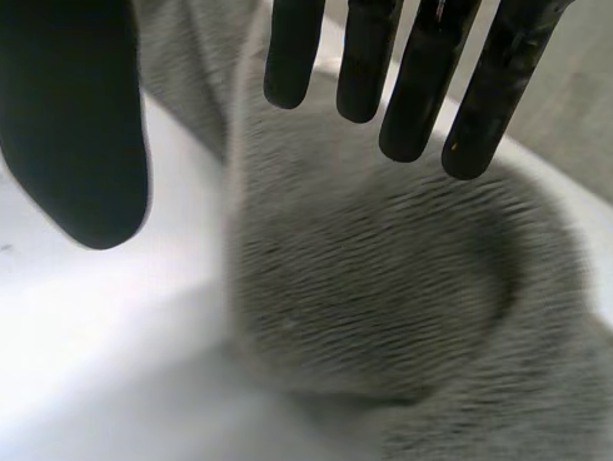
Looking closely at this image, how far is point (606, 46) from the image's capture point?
622 millimetres

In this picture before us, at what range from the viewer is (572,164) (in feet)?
2.218

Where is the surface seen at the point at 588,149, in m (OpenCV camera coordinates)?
(0.378, -0.108, 0.660)

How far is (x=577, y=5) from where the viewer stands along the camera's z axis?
0.631 metres

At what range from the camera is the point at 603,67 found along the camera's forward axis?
62.8 cm

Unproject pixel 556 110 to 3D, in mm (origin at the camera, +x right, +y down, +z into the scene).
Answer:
(345, -165, 677)

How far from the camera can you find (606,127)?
64.1cm

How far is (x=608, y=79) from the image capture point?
628 mm

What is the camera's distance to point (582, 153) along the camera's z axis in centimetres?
66.5

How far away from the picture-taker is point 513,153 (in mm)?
674

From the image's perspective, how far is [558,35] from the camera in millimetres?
655
